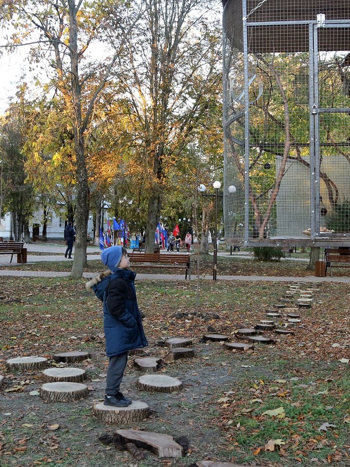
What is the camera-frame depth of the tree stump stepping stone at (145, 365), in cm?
679.3
